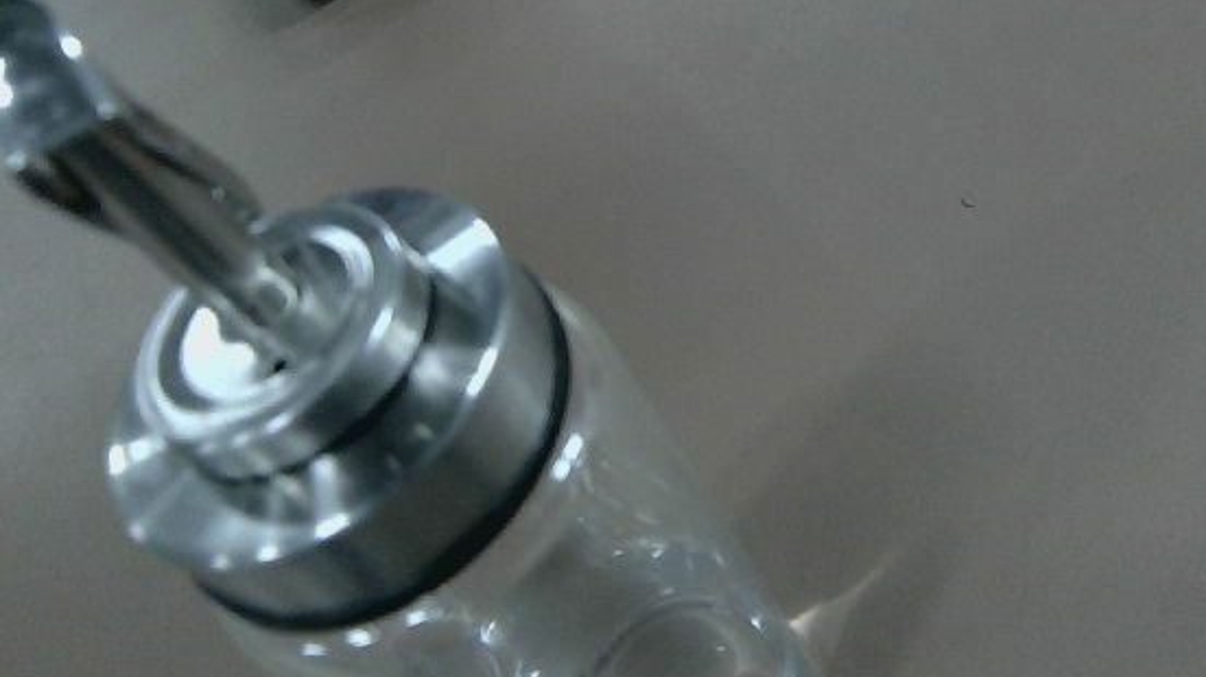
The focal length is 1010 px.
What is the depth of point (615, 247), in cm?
34.0
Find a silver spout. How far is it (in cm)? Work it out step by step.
Location: (79, 145)
Edge pixels: (101, 225), (181, 135)
Apparent span = √((181 − 101)² + (225 − 135)²) = 120 px
True span ≈ 1.1 cm
Depth = focal length × true span ÷ apparent span = 1010 × 1.1 ÷ 120 = 9.3 cm
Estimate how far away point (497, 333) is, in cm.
11.3
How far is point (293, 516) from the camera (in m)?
0.108
